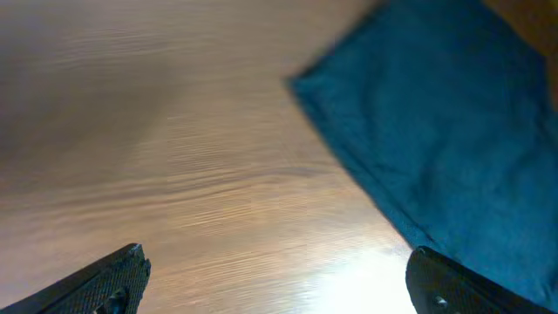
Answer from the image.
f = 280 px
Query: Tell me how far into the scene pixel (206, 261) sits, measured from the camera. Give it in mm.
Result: 294 mm
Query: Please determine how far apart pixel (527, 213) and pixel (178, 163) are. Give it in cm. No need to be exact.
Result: 43 cm
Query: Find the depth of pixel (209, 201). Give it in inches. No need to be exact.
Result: 12 in
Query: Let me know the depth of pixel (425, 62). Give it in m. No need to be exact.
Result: 0.38 m
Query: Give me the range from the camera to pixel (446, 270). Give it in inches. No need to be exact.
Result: 3 in
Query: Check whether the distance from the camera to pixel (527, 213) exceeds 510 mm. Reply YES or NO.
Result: NO
